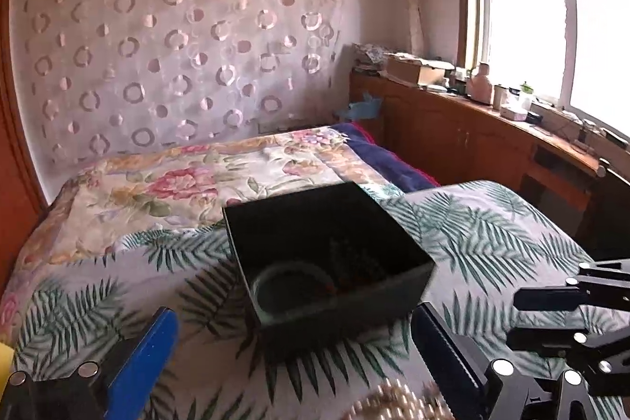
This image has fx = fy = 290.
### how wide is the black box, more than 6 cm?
yes

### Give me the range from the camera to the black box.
28.2 cm

